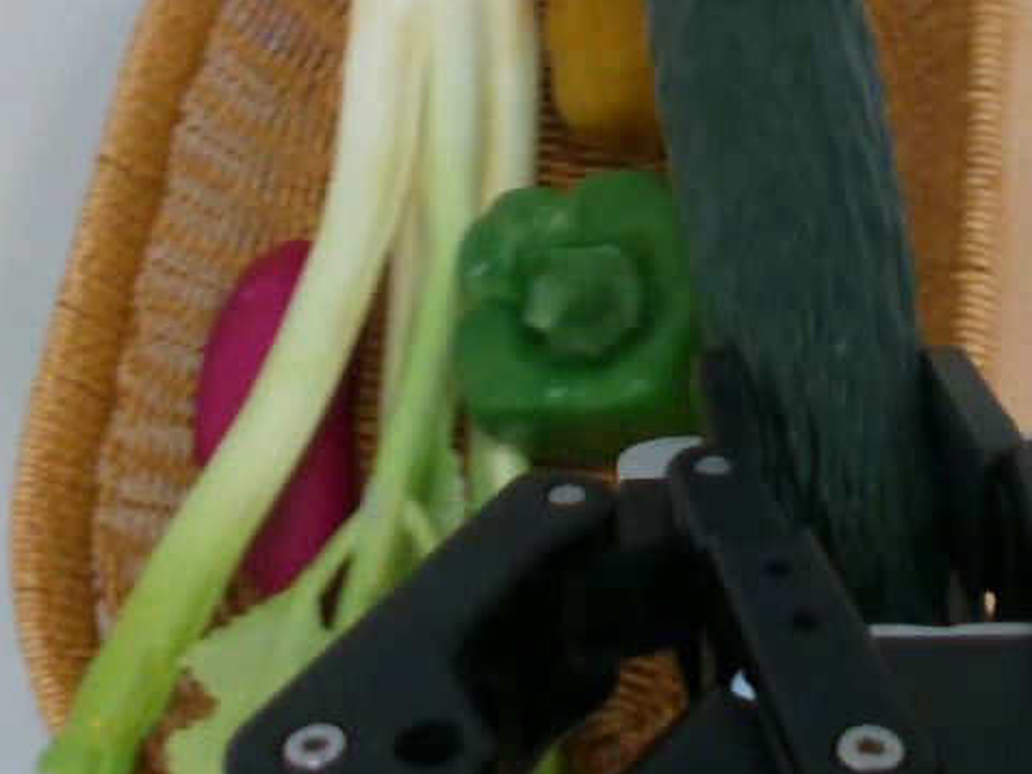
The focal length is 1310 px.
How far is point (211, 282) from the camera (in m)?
0.42
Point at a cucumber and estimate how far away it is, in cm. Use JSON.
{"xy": [762, 170], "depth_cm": 19.0}
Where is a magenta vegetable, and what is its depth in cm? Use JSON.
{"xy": [237, 345], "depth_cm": 38.0}
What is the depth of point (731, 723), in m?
0.11
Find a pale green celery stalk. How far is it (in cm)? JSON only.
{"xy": [393, 189], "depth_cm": 38.5}
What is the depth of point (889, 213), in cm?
19.2
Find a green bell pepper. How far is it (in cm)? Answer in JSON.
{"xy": [579, 308], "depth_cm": 31.1}
